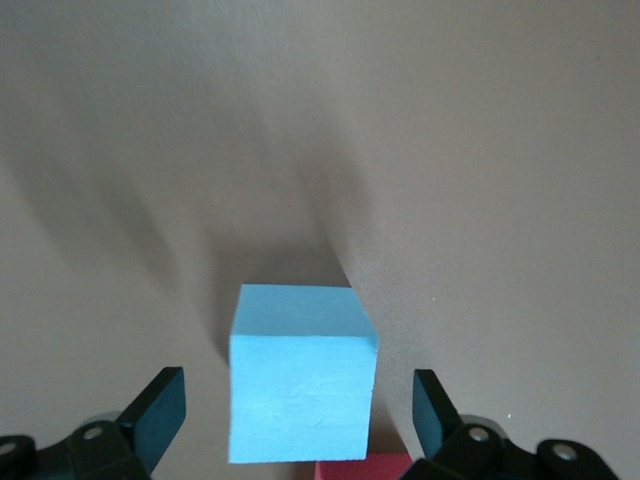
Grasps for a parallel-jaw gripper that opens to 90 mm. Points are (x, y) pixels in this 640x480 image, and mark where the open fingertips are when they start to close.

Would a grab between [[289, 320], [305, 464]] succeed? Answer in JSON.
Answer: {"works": false, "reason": "finger_hits_object"}

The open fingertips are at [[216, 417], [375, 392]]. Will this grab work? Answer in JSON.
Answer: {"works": true}

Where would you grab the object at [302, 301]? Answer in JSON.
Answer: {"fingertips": [[213, 364], [380, 364]]}

